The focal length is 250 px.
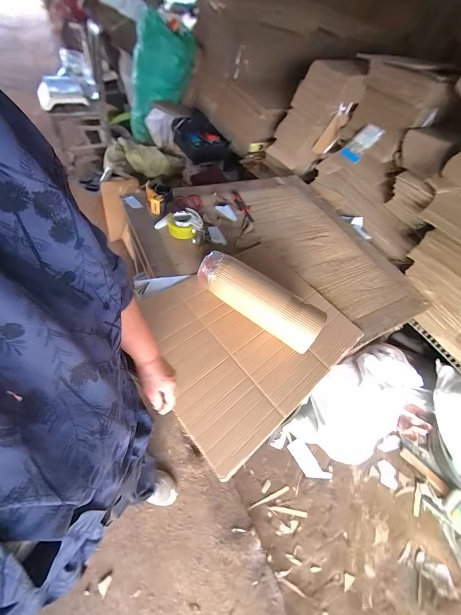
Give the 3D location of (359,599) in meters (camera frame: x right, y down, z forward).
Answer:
(0.457, 1.034, 0.891)

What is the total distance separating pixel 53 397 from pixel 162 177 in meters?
1.596

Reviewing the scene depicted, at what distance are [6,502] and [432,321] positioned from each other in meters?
1.251

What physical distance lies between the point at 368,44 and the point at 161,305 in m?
1.384

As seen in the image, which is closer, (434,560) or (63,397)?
(63,397)

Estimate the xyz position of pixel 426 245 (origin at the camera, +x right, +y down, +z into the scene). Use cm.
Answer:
(73.5, -23.2, 94.5)

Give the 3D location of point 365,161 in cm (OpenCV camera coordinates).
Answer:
(61.6, -66.2, 114.3)

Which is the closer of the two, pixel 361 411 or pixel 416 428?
pixel 361 411

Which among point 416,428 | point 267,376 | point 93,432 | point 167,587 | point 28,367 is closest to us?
point 28,367

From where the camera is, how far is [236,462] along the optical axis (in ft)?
1.902

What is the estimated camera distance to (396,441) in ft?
3.836

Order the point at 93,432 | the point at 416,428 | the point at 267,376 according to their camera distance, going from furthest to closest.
the point at 416,428 → the point at 267,376 → the point at 93,432

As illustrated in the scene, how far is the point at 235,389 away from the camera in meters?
0.684

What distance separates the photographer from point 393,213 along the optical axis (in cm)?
107.2

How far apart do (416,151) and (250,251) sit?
29.51 inches

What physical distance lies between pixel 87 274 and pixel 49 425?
0.380 ft

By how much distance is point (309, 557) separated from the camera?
3.096 feet

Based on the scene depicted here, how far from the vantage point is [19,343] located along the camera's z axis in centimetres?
15.4

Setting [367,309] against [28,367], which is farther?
[367,309]

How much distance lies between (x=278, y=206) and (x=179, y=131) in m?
1.076

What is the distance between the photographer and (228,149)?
172.0 centimetres

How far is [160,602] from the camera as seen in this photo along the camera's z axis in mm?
847

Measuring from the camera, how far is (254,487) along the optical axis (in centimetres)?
105.4
